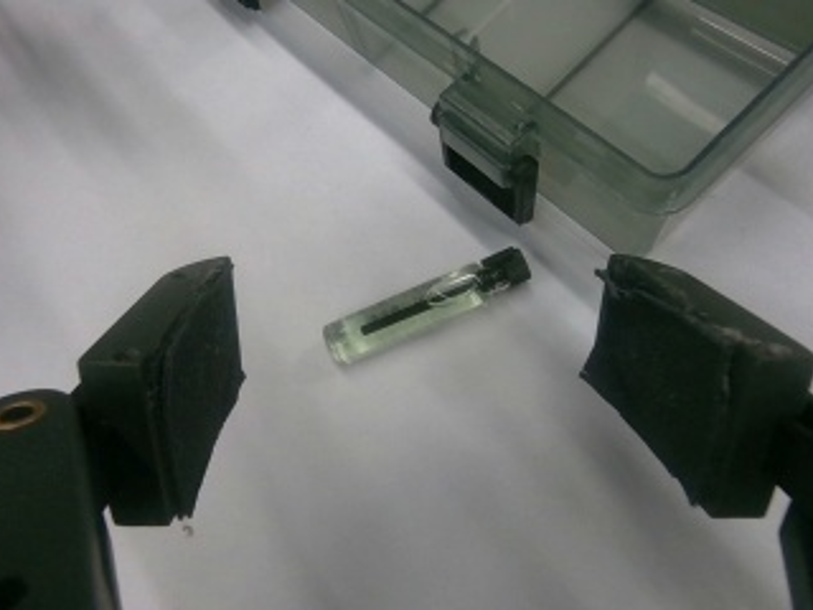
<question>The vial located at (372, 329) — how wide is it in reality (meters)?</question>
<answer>It's about 0.01 m across.</answer>
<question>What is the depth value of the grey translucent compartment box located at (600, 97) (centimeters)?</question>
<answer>Its depth is about 14 cm.</answer>
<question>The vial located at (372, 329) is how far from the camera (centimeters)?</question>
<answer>It's 14 cm away.</answer>
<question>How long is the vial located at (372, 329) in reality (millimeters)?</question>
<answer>It's about 52 mm long.</answer>
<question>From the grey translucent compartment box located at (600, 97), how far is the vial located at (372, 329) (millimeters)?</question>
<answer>approx 83 mm</answer>
